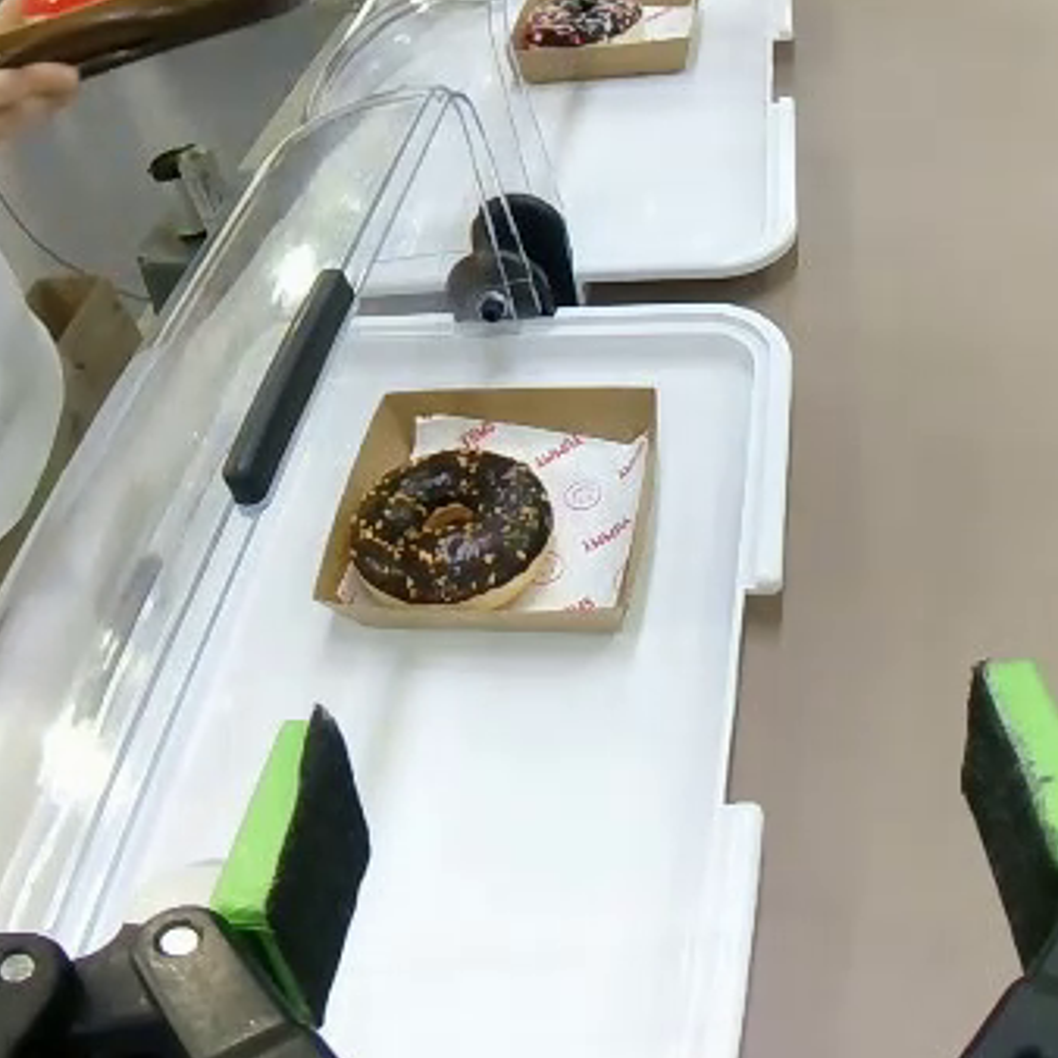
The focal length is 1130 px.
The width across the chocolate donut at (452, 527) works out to 9.1 cm.
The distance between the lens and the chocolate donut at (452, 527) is 50.9 cm.
